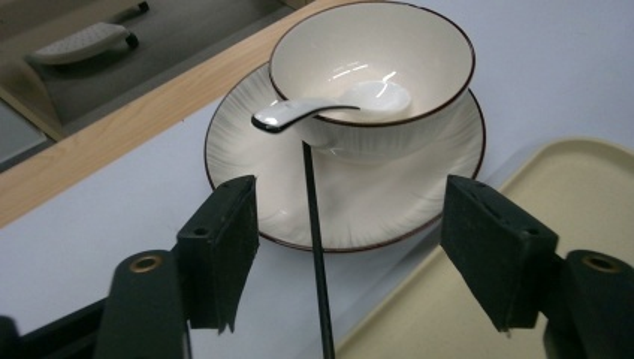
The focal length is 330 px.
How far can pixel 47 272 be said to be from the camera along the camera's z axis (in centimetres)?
21.5

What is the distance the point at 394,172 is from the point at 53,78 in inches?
70.95

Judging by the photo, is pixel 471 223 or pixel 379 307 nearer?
pixel 471 223

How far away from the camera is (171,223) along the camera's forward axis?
224mm

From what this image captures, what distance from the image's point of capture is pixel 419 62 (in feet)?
0.696

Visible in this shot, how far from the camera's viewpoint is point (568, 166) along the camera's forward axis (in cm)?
20.3

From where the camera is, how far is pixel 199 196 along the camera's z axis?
9.19 inches

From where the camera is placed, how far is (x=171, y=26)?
1.550 meters

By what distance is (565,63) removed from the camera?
258 mm

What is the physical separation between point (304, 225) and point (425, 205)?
0.073 m

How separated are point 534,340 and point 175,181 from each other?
0.242 meters

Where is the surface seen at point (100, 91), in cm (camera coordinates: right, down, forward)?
(-89.7, -36.4, 133.5)

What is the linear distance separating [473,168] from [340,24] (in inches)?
4.98

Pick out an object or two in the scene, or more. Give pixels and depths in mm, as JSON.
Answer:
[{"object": "thin black rod", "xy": [314, 231], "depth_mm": 166}, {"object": "white spoon", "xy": [293, 108], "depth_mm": 147}]

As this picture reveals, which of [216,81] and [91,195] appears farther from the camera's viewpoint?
[216,81]

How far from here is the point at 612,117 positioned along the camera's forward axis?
22.3cm

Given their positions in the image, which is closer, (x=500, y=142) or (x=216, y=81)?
(x=500, y=142)

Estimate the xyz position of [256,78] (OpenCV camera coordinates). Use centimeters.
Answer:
(-4.8, -8.0, 25.6)
